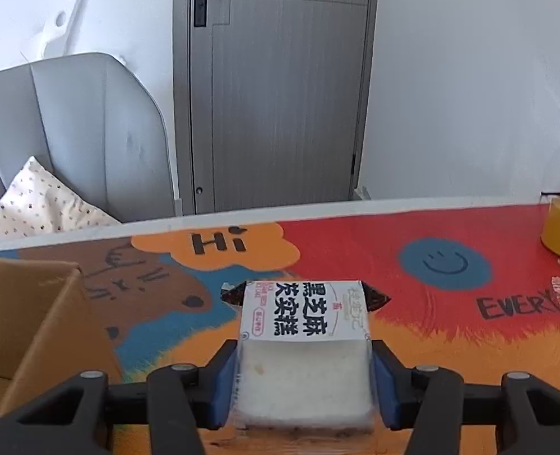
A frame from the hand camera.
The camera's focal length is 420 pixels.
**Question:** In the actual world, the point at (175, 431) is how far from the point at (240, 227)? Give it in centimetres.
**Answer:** It comes to 35.2 centimetres.

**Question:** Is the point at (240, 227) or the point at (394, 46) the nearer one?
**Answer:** The point at (240, 227), it seems.

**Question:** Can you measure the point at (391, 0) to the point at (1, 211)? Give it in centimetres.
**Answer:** Best guess: 154.8 centimetres.

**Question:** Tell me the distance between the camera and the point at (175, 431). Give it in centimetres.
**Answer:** Roughly 7.0 centimetres from the viewpoint.

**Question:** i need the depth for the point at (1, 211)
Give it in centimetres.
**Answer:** It's roughly 60.7 centimetres from the lens.

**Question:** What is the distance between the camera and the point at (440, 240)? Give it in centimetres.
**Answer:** About 40.8 centimetres.

